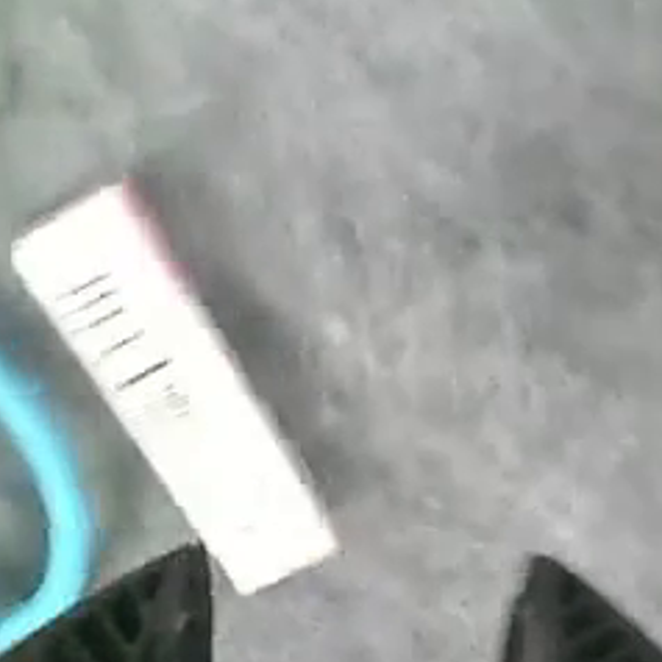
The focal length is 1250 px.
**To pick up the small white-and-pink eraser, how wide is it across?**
1.9 centimeters

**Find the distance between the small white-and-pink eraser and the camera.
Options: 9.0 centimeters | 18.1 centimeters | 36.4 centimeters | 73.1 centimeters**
18.1 centimeters

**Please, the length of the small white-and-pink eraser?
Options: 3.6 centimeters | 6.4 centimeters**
6.4 centimeters

